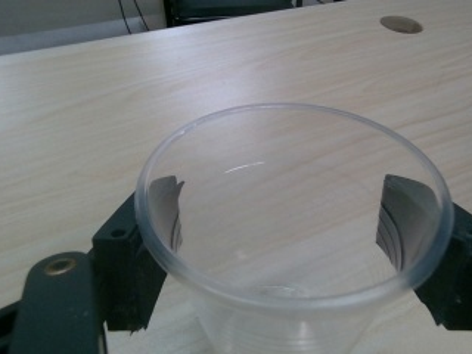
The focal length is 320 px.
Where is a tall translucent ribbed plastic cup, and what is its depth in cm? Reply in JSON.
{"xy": [266, 224], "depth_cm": 16.4}
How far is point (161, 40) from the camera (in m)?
0.318
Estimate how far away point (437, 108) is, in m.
0.263
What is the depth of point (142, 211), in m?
0.076
